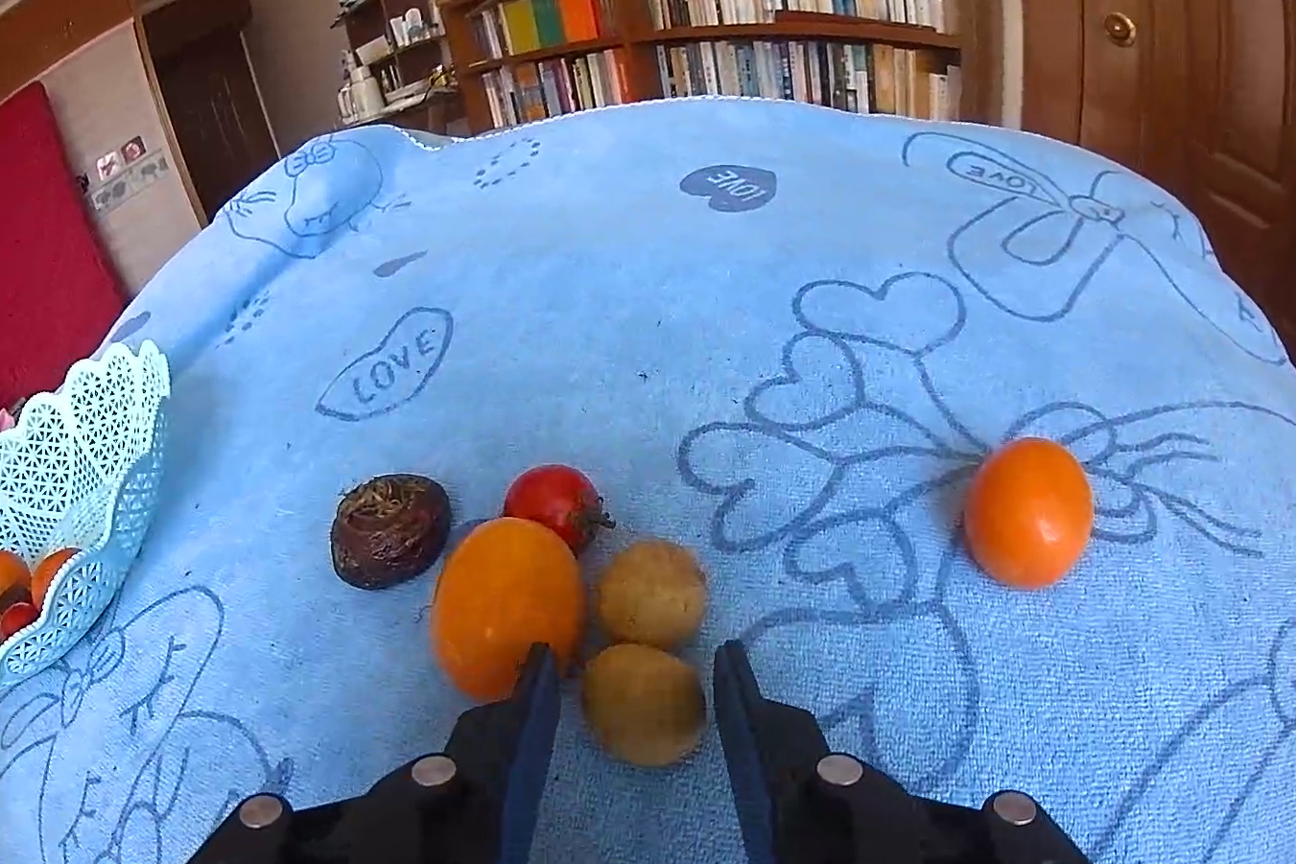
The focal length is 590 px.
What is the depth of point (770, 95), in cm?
103.3
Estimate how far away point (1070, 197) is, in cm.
28.4
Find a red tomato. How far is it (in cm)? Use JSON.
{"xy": [553, 496], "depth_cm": 15.6}
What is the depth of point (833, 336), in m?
0.21
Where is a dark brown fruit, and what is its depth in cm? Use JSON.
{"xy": [393, 522], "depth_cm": 16.3}
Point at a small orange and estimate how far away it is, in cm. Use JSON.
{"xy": [1027, 518], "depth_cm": 12.2}
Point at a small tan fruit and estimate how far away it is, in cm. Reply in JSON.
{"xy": [644, 704], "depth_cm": 11.5}
